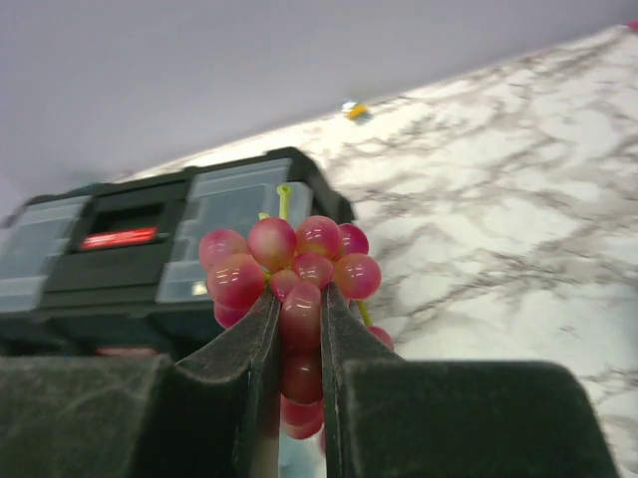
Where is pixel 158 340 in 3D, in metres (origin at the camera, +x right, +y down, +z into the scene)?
(-0.145, 0.087, 0.344)

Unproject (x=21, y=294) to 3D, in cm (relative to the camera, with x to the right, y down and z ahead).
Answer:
(-30.2, 5.3, 38.8)

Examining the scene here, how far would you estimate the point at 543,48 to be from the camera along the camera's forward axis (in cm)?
63.1

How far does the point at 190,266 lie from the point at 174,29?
43.7 centimetres

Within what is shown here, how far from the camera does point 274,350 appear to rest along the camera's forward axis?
9.4cm

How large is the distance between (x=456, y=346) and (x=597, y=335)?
5.43 inches

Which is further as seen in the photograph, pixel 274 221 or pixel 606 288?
pixel 606 288

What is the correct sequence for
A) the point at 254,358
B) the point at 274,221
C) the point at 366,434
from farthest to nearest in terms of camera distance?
the point at 274,221 → the point at 254,358 → the point at 366,434

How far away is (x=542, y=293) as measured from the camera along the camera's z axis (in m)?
0.429

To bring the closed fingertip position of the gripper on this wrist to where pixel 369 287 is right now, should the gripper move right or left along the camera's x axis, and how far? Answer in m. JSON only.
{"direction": "right", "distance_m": 0.024}

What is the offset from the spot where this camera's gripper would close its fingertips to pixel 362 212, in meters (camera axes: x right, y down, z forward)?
(0.065, -0.061, 0.421)

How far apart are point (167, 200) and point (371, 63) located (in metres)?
0.430

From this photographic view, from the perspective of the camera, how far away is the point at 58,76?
0.636 metres

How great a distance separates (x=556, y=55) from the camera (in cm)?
61.2

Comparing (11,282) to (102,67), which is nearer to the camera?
(11,282)

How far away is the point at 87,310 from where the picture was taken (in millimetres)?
347

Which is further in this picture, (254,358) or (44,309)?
(44,309)

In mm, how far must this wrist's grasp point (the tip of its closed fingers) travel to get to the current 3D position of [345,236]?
28

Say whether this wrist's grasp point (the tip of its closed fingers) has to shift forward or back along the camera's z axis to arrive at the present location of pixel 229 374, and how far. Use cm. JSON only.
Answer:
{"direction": "back", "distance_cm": 8.2}

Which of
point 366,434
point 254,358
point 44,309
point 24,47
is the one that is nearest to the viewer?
point 366,434

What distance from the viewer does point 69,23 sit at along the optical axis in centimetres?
56.9

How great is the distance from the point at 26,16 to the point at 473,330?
0.739 m

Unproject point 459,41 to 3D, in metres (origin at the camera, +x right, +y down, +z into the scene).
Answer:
(0.220, -0.320, 0.621)

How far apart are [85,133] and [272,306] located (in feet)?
2.584

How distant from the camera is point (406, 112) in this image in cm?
65.3

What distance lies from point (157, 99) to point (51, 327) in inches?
18.03

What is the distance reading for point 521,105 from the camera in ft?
1.907
